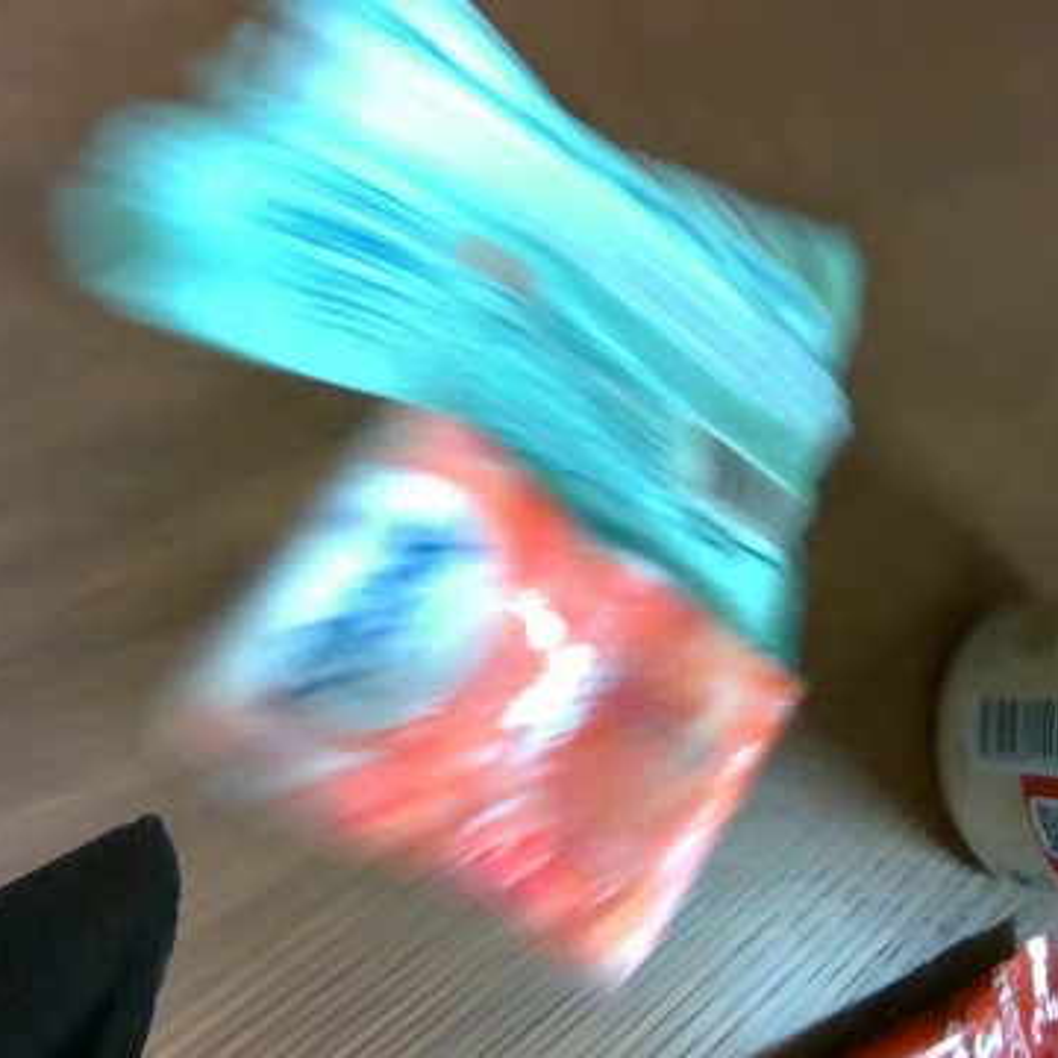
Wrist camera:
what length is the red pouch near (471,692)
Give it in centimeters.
Best guess, 7.6 centimeters.
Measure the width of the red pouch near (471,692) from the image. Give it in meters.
Close to 0.053 meters.
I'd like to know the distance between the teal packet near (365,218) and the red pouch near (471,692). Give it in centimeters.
It's about 6.9 centimeters.
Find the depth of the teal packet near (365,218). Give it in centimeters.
Around 13.5 centimeters.
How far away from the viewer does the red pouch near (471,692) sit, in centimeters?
That's 13.7 centimeters.
